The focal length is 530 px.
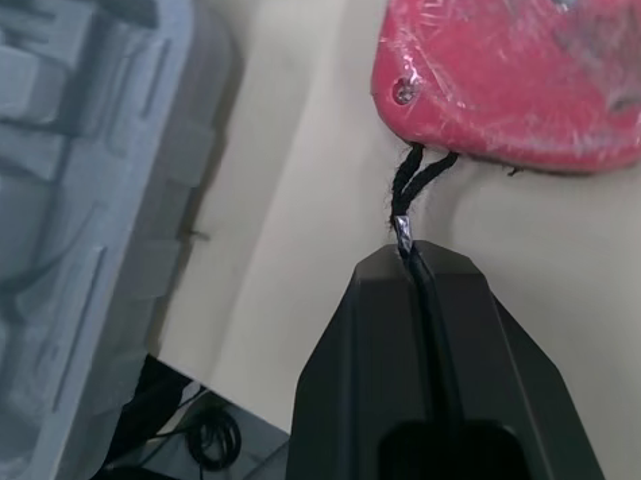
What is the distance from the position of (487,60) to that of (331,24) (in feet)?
0.126

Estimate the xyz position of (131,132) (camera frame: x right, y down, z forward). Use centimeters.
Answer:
(-3.6, -2.1, 10.2)

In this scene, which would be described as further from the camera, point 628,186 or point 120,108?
point 120,108

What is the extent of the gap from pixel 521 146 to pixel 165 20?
0.070 m

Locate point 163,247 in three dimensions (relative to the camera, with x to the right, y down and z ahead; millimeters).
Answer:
(-32, 1, 111)

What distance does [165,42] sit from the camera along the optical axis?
0.099 m

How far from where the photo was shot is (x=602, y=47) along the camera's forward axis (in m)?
0.076

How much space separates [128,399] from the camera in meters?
0.119

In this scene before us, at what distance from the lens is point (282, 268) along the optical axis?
0.111 meters

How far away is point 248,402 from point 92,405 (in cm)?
3.1

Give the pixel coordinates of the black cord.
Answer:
(417, 174)

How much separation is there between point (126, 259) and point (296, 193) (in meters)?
0.035

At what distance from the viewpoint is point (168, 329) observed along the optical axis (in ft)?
0.401

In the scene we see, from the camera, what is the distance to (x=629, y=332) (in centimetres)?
8.6

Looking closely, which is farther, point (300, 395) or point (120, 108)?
point (120, 108)

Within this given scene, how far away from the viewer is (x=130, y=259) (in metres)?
0.104

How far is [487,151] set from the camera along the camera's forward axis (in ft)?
0.281

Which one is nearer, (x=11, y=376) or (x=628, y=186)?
(x=628, y=186)
